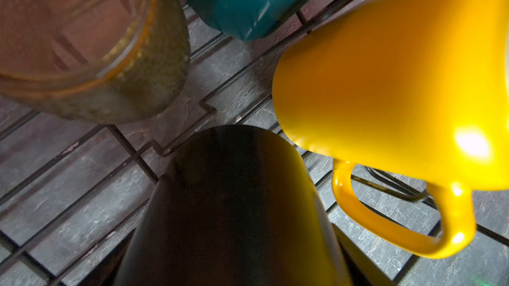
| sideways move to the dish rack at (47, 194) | left 12.2 centimeters |
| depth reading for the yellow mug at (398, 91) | 6.3 centimeters |
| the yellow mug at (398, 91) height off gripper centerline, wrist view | up 6.7 centimeters |
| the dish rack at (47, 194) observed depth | 13.5 centimeters |
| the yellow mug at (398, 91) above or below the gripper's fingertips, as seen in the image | above |
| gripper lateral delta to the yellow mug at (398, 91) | right 5.3 centimeters |
